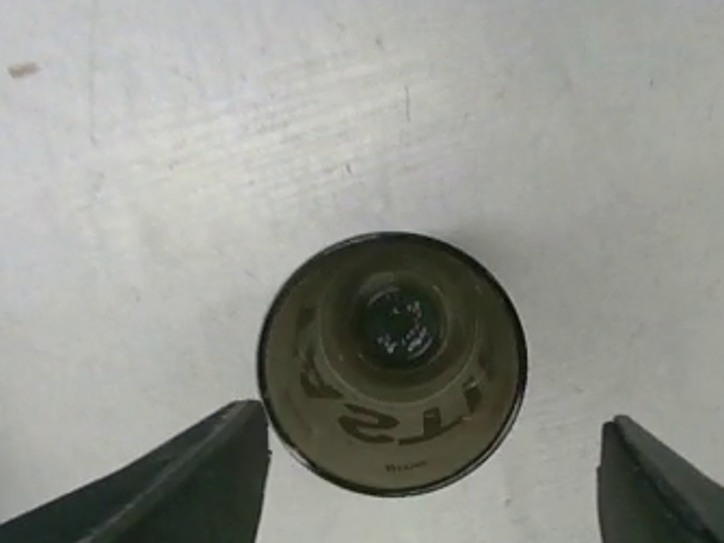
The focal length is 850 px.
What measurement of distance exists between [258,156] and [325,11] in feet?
0.215

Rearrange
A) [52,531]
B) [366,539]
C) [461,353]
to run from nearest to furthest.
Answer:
1. [52,531]
2. [461,353]
3. [366,539]

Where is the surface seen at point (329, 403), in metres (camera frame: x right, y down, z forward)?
(-0.011, 0.049, 0.313)

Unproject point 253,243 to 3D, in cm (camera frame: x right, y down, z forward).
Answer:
(-4.5, -1.1, 37.3)

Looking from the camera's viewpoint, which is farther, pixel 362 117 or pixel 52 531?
pixel 362 117

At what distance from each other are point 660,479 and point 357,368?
0.835ft

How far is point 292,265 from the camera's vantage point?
37.2 centimetres

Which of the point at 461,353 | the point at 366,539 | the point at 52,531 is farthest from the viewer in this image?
the point at 366,539

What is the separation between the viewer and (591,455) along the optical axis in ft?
1.218

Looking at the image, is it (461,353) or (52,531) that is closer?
(52,531)

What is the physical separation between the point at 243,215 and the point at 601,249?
155 millimetres

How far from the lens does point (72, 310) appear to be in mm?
381

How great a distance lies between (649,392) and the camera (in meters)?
0.367

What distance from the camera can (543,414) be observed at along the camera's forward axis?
371 mm

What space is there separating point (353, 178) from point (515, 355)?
0.413 ft

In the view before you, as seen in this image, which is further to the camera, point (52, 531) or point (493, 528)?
point (493, 528)

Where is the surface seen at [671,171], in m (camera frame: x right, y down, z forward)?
(0.133, -0.043, 0.357)

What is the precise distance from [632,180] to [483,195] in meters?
0.065

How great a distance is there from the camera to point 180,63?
0.368 metres

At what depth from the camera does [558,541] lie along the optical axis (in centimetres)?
37.6

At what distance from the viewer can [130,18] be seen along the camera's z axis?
14.46 inches

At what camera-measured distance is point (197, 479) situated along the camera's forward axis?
0.113m

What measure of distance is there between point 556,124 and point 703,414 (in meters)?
0.145
